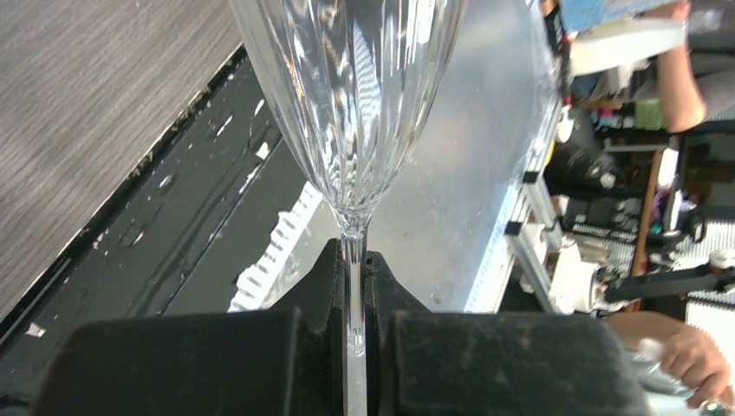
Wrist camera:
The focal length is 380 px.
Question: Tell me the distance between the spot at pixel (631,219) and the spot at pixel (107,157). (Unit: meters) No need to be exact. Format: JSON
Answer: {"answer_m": 4.22}

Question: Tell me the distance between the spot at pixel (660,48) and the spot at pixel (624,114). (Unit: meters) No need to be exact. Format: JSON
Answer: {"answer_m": 4.40}

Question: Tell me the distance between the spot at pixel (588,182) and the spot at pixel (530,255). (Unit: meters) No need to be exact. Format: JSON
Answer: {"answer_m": 2.68}

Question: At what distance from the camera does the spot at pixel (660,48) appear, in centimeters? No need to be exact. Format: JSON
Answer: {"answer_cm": 80}

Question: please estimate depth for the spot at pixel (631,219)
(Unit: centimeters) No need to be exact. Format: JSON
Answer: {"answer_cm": 350}

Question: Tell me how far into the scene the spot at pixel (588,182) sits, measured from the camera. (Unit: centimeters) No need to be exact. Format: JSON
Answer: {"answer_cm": 295}

